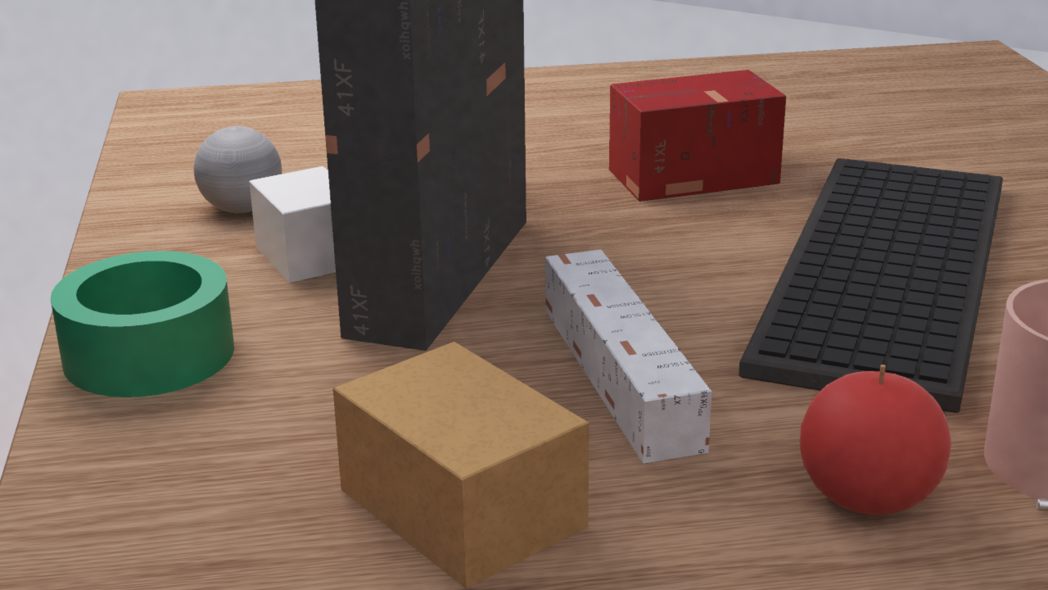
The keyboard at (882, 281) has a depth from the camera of 95.8 cm.
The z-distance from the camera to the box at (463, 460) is 68.3 cm.
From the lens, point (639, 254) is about 104.1 cm away.
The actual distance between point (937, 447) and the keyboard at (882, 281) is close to 25.7 cm.
